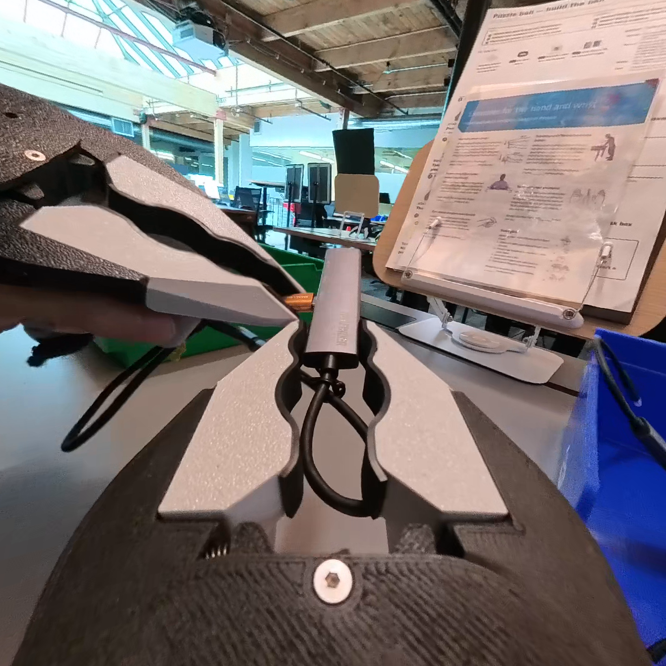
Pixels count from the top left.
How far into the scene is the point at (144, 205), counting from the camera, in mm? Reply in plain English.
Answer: Close to 142 millimetres.
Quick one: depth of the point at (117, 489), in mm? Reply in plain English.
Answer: 65 millimetres or so.
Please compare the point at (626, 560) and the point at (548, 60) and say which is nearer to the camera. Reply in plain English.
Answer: The closer one is the point at (626, 560).
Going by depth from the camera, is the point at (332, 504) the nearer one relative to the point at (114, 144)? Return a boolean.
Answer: true
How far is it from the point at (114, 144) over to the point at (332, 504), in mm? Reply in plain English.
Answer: Just about 180 millimetres.
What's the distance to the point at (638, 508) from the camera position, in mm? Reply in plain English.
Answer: Approximately 234 millimetres.
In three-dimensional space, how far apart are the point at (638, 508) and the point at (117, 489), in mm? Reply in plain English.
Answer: I'd say 335 millimetres.
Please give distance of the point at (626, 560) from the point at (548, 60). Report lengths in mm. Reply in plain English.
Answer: Estimated: 582 millimetres.
